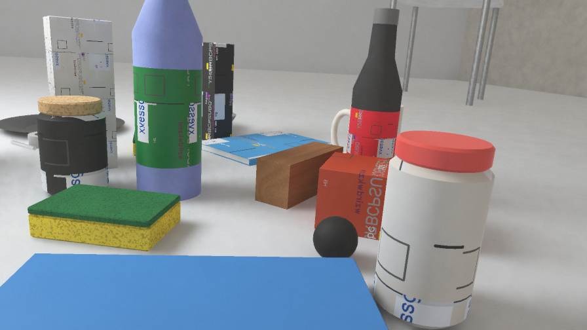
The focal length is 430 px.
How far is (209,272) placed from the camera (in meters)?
0.305

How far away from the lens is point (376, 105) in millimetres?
502

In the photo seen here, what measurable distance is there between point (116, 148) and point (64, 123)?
14.4cm

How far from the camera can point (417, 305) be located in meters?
0.286

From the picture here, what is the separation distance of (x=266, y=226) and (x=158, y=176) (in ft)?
0.463

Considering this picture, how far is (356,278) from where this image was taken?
309 millimetres

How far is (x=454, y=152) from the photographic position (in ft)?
0.852

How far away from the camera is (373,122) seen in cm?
50.8

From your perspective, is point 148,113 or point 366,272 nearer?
point 366,272

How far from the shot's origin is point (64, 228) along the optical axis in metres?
0.379

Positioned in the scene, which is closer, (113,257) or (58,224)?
(113,257)

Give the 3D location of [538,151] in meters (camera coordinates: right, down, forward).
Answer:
(0.531, -0.029, 0.932)

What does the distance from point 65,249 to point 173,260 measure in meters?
0.119

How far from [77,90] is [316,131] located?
0.542 meters

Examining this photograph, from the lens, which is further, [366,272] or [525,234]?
[525,234]

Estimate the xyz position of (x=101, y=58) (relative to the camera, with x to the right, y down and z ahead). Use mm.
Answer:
(-251, -139, 563)

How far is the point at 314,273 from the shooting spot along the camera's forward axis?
1.027 feet

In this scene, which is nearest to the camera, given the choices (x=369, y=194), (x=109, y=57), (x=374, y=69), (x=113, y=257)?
(x=113, y=257)

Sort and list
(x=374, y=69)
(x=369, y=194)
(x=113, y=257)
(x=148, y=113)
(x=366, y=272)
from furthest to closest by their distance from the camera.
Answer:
(x=374, y=69), (x=148, y=113), (x=369, y=194), (x=366, y=272), (x=113, y=257)

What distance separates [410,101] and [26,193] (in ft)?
5.189

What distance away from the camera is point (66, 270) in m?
0.295

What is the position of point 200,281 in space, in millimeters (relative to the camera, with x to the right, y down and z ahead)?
(-63, 79, 292)

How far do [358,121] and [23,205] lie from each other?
1.257 ft
